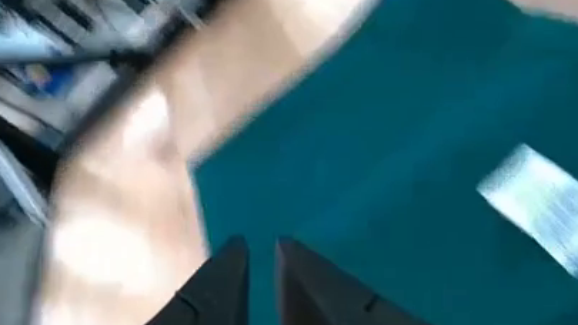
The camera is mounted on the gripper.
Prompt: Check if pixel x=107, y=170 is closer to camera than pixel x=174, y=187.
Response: No.

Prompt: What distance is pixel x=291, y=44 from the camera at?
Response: About 0.397 meters.

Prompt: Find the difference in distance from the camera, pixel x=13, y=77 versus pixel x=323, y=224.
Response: About 0.302 meters.

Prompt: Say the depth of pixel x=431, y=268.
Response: About 0.211 meters.

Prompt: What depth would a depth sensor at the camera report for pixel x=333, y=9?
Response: About 0.385 meters.

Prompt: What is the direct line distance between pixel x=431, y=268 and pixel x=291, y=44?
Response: About 0.244 meters.

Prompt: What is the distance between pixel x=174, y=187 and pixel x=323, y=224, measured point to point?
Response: About 0.182 meters.

